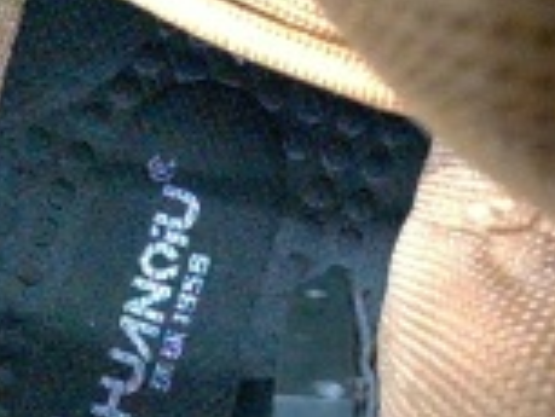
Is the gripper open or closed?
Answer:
It can't be told from this photo, because no pair of gripper fingers is clearly visible.
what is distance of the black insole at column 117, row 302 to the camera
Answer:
5.2 inches
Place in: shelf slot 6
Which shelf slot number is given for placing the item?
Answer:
The item should go in shelf slot 6.
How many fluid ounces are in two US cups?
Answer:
Two US cups hold 16 fluid ounces.
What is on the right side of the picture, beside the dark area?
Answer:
It is a tan fabric with a woven, mesh-like texture.
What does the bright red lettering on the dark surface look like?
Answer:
The lettering is not red; it is white or pale, and it runs at a steep slant.
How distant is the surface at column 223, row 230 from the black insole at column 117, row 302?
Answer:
0.8 inches
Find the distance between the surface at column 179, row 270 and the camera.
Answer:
5.1 inches
